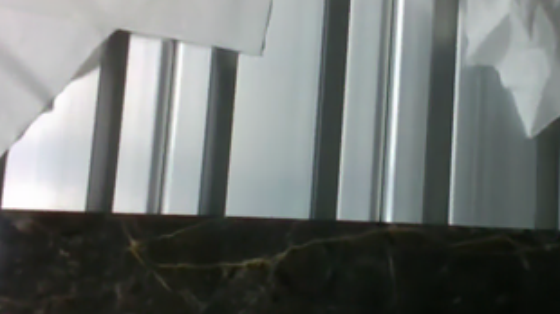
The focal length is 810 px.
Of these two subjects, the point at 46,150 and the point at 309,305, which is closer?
the point at 309,305

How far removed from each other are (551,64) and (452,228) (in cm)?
6.6

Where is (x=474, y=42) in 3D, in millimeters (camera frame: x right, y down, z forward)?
(68, -41, 282)

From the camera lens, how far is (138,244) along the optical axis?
29.4 cm

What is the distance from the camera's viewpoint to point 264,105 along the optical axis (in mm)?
295

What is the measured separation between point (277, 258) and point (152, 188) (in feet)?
0.168

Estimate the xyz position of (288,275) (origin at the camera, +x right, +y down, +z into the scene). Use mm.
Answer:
(3, 41, 285)

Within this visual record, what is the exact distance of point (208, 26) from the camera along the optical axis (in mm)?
301

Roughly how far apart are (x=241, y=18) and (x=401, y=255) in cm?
10.3

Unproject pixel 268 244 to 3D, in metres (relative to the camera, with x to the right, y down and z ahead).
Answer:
(-0.004, 0.031, 0.288)

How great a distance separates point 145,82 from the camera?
0.303m

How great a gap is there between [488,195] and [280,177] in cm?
7.4

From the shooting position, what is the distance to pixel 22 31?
30.9 centimetres

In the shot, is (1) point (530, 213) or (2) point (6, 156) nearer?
(1) point (530, 213)

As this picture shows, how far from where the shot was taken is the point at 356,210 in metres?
0.286

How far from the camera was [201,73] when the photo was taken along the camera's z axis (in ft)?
0.985

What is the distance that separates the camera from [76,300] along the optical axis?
0.294 metres

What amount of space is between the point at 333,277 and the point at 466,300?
47 millimetres

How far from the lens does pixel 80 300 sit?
0.964 feet

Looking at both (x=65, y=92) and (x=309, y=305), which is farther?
(x=65, y=92)

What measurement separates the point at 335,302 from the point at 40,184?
0.368ft
